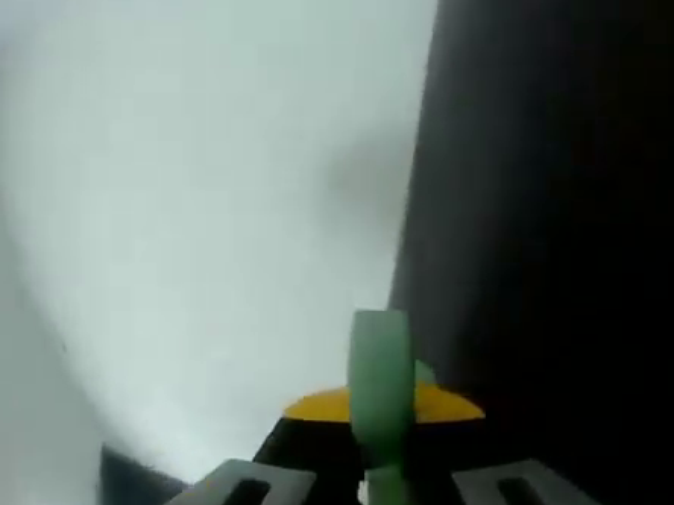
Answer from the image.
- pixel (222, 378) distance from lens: 103cm
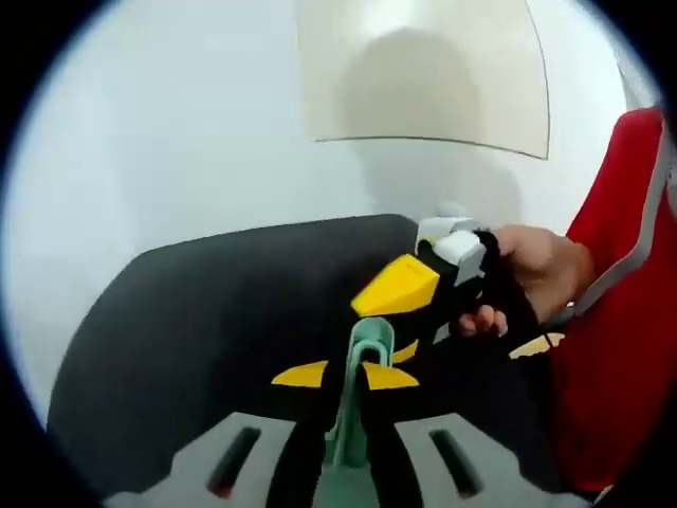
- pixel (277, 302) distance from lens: 25cm
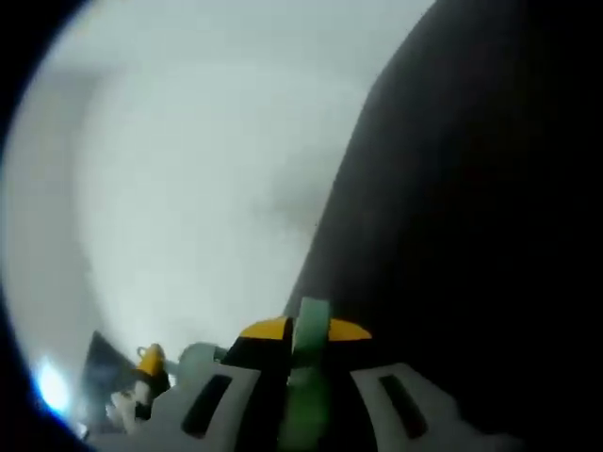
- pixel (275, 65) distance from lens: 49cm
